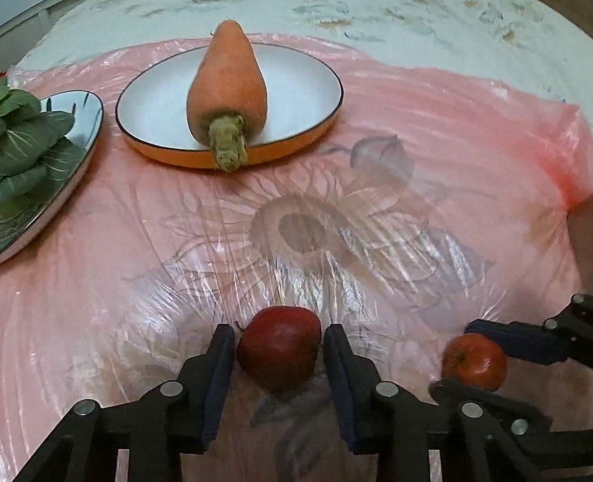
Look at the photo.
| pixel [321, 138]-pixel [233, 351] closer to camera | pixel [233, 351] |
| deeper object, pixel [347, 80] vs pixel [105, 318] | pixel [347, 80] |
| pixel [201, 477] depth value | 0.083 m |
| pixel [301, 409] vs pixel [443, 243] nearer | pixel [301, 409] |
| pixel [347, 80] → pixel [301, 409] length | 0.254 m |
